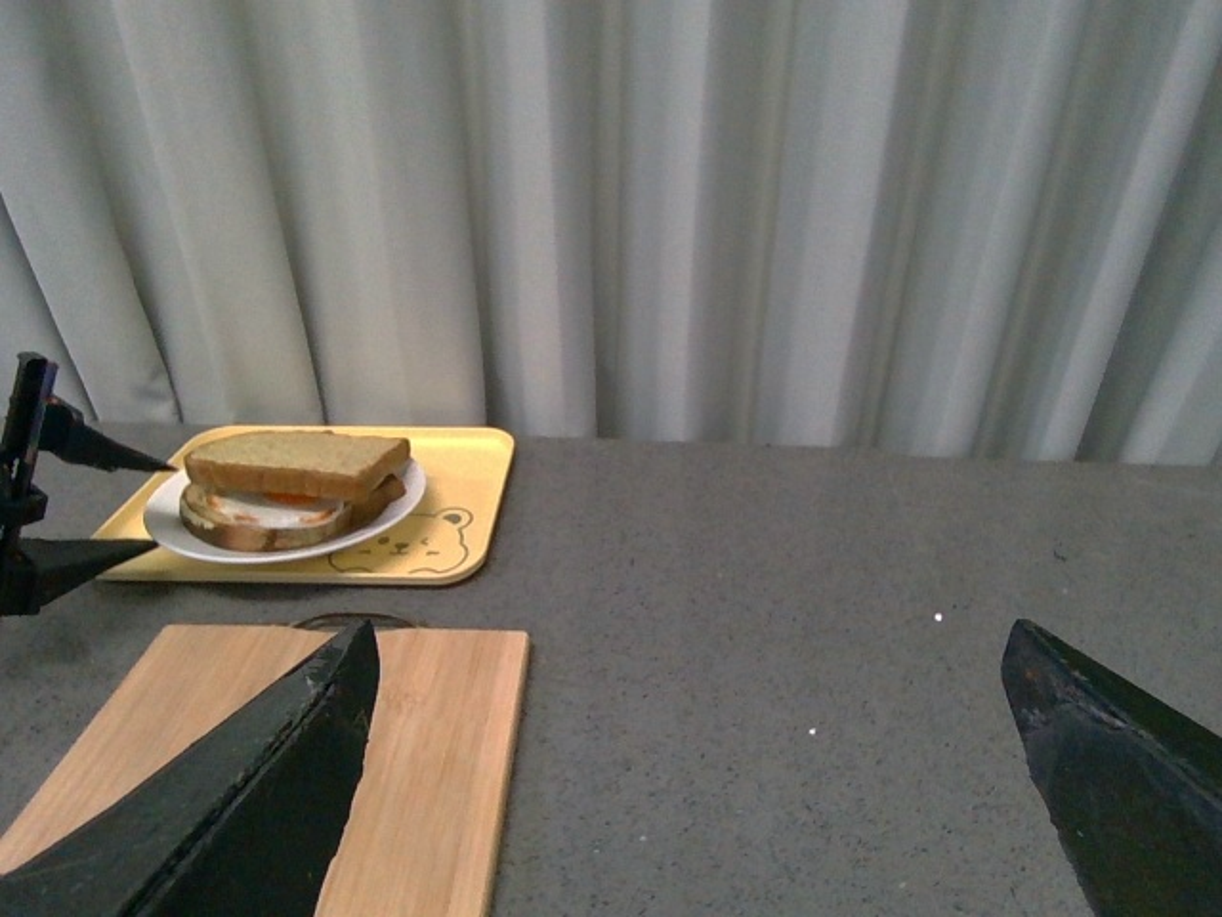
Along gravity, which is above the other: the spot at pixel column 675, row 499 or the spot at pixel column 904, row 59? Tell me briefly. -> It's the spot at pixel column 904, row 59.
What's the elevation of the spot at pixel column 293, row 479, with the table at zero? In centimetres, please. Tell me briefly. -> Its height is 7 centimeters.
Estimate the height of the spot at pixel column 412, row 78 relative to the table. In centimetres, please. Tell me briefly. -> It's 32 centimeters up.
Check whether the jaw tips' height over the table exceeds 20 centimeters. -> Yep.
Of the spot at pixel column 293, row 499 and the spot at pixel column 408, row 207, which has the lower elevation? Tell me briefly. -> The spot at pixel column 293, row 499 is lower.
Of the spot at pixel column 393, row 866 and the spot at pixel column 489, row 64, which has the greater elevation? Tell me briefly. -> The spot at pixel column 489, row 64 is higher.
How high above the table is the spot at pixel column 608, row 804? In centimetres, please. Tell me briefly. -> It's 0 centimeters up.
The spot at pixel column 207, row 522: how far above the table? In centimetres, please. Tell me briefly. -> It's 5 centimeters up.
